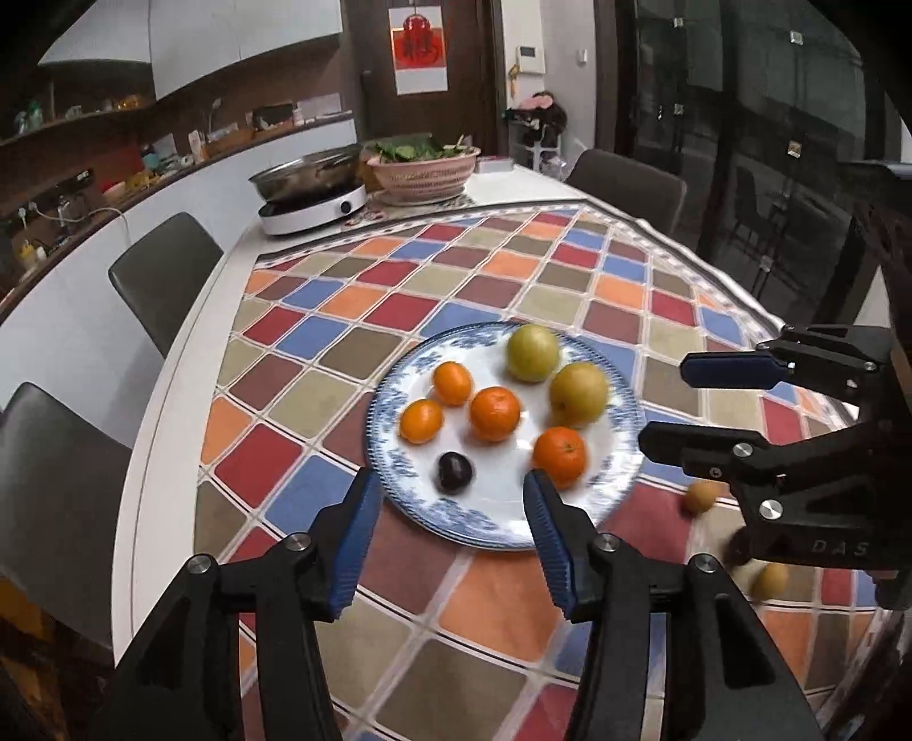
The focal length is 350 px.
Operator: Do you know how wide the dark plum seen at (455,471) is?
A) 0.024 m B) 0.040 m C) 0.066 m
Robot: A) 0.024 m
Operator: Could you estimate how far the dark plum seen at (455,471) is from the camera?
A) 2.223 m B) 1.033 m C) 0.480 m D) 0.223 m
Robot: D) 0.223 m
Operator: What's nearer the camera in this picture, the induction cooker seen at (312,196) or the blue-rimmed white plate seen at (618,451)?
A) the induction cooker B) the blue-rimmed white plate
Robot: B) the blue-rimmed white plate
